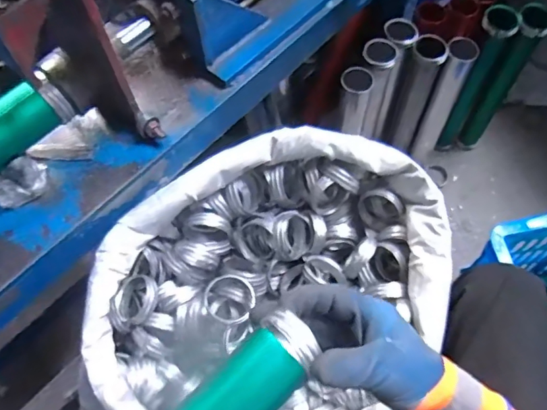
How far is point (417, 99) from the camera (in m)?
0.914
